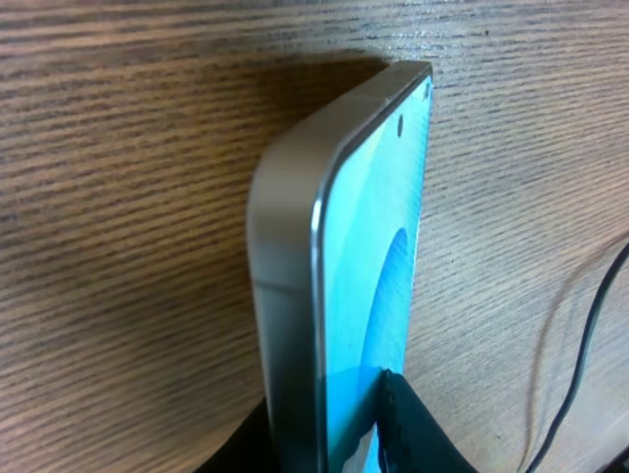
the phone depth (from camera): 50 mm
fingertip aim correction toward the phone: Left 1 mm and up 54 mm
